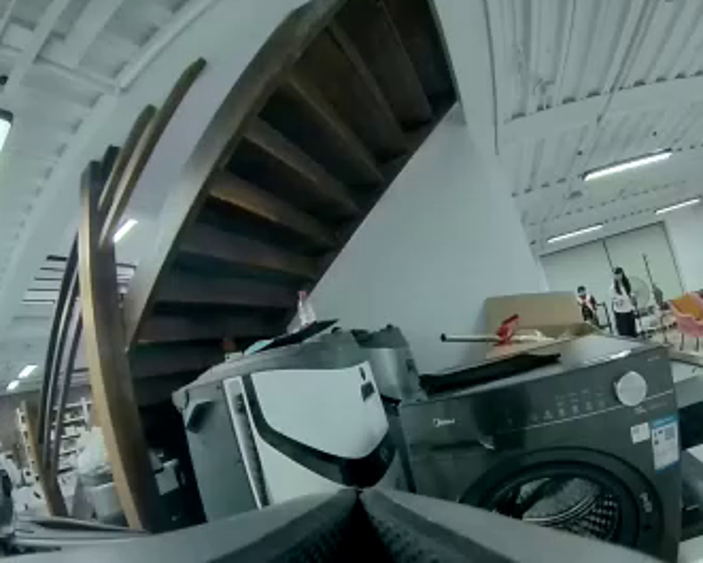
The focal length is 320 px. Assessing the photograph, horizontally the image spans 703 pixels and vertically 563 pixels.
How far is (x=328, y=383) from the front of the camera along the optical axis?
99.1 centimetres

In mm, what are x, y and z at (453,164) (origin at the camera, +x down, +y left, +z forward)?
(-885, -754, 2322)

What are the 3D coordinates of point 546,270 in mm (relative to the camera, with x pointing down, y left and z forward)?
(-317, -4128, 6242)

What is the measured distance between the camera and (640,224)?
5.329 m

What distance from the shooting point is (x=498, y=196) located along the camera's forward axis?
7.623 feet

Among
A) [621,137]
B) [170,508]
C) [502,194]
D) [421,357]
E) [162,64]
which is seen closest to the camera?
[162,64]

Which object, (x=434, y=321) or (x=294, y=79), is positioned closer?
(x=294, y=79)

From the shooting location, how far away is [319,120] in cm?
160.4

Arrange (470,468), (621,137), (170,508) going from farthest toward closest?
1. (621,137)
2. (170,508)
3. (470,468)

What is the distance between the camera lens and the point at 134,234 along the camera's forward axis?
2083 mm

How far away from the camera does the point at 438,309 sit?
7.280 feet

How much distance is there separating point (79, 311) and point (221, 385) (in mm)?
1415

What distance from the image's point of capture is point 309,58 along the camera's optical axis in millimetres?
1378

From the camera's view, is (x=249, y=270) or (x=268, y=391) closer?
(x=268, y=391)

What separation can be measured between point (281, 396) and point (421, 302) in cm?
149.8

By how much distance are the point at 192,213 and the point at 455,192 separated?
177.8 cm

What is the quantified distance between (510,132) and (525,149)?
0.767 meters

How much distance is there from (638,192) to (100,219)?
25.843 ft

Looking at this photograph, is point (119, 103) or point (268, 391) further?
point (119, 103)

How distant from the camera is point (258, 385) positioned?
0.986m

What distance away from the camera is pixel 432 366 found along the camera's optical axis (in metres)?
2.154

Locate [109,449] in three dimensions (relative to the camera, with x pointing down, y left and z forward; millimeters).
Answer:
(806, 1234, 1248)

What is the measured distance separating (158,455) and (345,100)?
91.56 inches
